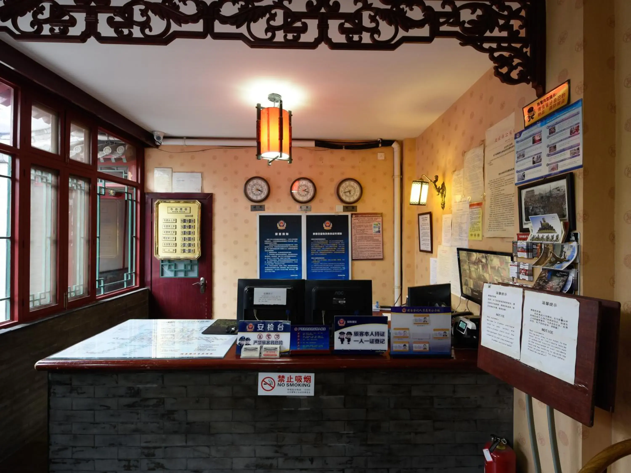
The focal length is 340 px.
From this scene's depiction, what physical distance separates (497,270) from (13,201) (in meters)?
3.75

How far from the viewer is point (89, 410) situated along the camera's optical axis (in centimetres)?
194

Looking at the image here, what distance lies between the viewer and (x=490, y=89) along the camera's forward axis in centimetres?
268

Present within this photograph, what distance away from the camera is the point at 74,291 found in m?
3.40

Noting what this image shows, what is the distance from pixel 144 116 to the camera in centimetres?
387

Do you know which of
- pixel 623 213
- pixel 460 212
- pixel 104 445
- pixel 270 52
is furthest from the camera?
pixel 460 212

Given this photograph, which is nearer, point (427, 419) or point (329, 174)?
point (427, 419)

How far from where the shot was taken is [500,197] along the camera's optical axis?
2.49 m

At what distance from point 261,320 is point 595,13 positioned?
7.79 ft

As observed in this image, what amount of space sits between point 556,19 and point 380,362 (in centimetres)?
200

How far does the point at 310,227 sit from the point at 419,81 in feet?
7.62

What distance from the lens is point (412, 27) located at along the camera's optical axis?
178cm

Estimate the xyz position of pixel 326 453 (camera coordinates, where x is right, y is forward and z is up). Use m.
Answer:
(0.06, 1.96, -1.24)

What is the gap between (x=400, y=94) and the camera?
3.20m

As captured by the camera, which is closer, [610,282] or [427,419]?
[610,282]

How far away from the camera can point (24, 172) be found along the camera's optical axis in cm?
277

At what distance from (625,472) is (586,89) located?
1632 mm

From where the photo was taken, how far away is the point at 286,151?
3.09 m

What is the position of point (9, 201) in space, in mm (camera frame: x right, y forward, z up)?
(-2419, 2707, 279)

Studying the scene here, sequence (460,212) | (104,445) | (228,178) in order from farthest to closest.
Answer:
(228,178) → (460,212) → (104,445)

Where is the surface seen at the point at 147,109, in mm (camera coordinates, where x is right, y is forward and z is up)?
(-1785, 3639, 1351)

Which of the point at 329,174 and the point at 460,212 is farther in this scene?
the point at 329,174

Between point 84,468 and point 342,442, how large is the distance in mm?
1467
